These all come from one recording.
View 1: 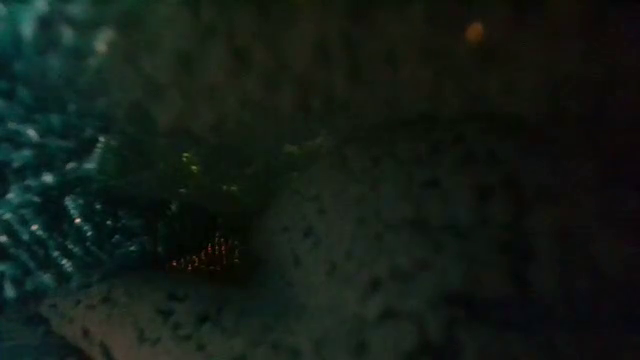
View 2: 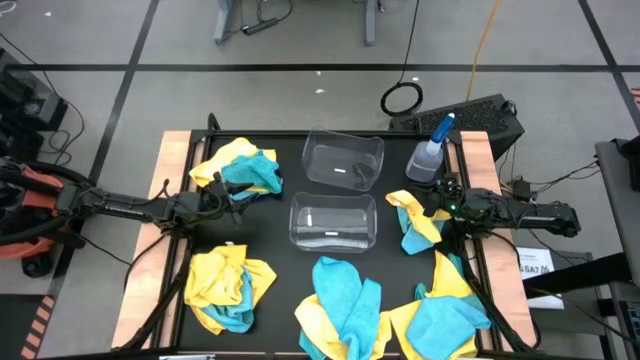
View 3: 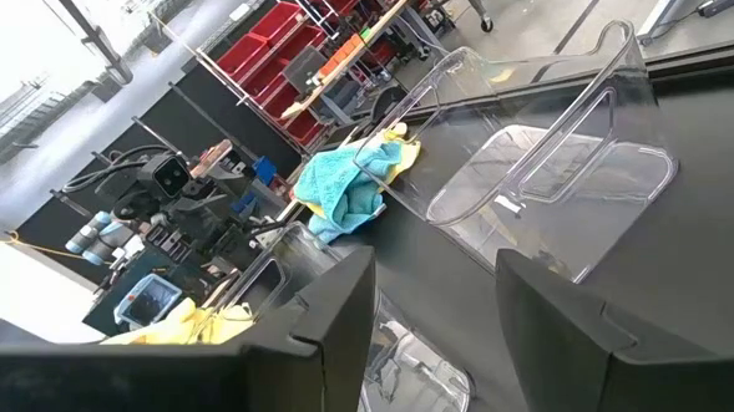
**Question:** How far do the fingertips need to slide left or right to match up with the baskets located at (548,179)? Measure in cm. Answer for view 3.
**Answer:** About 8.5 centimetres right.

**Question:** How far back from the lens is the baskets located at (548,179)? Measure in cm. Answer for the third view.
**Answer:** Approximately 26.0 centimetres.

